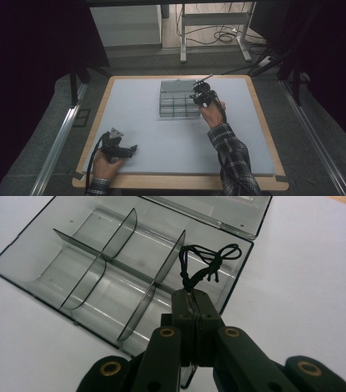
Measured from the camera, the point at (79, 245) is 178 millimetres away.
From where the picture was taken, the open lid at (212, 208) is about 210 millimetres away.
Between the point at (266, 328) and the point at (240, 339), the one closer to the camera is the point at (240, 339).
From the viewpoint of this photo, the point at (9, 214) is 213 millimetres away.
Relative to the camera, the point at (302, 298) sits at a depth of 172 millimetres.
Looking through the camera, the point at (231, 255) is about 185 millimetres away.
As far as I can tell, the point at (19, 355) is 163 millimetres from the camera.
